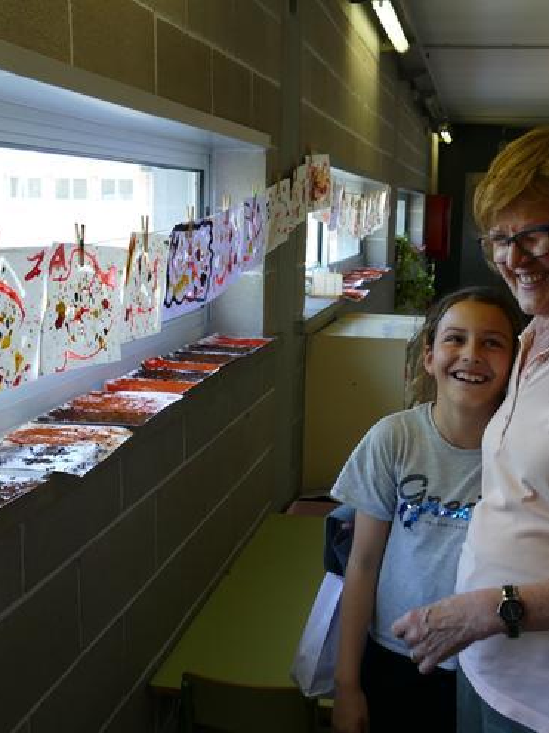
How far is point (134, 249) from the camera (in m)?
2.035
